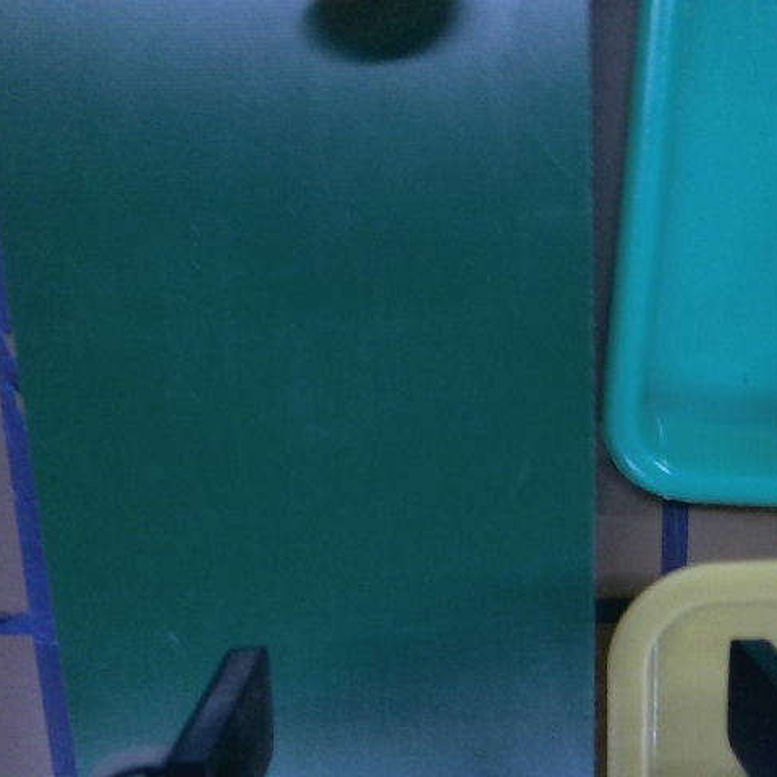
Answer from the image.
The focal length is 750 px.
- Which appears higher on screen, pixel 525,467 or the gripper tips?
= Pixel 525,467.
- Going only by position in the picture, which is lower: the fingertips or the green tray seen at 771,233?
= The fingertips.
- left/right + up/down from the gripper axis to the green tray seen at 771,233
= Right 102 mm, up 99 mm.
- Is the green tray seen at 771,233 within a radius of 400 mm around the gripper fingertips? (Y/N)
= Y.
